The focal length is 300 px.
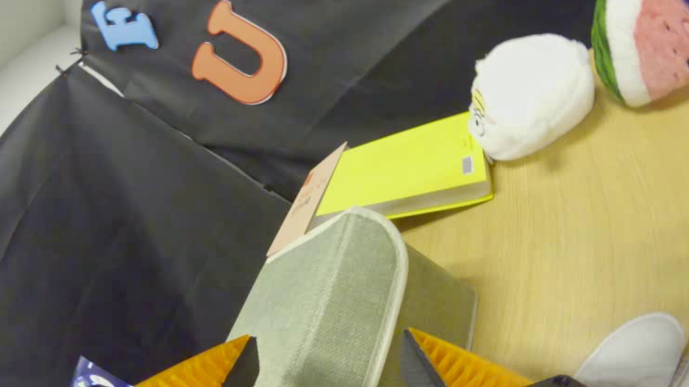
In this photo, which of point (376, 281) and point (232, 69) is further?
point (232, 69)

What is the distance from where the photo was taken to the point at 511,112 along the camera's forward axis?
0.919ft

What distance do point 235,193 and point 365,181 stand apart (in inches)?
26.64

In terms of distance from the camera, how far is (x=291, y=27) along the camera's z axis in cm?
56.0

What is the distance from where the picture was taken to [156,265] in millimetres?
879

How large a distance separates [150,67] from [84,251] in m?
0.81

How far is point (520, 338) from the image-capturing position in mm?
193

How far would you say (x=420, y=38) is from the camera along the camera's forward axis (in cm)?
49.4

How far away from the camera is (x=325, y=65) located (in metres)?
0.62

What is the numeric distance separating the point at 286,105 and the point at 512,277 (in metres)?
0.69

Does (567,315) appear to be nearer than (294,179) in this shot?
Yes

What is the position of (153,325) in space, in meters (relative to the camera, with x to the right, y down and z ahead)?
(-0.691, 0.539, 0.812)

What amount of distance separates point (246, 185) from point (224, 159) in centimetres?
13.8

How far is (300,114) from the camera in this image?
29.86 inches

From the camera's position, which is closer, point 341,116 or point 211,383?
point 211,383

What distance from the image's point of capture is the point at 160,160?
95.0 centimetres

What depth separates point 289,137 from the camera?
0.83m

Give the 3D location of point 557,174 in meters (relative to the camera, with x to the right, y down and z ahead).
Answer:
(0.246, -0.030, 0.280)

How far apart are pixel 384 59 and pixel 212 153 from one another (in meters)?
0.73

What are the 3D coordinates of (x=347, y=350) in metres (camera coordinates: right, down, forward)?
(0.003, 0.103, 0.150)

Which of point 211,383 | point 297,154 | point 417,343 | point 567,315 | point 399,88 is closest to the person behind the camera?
point 211,383

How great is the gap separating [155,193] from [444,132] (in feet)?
3.20

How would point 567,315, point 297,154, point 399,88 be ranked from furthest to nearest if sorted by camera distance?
point 297,154 → point 399,88 → point 567,315
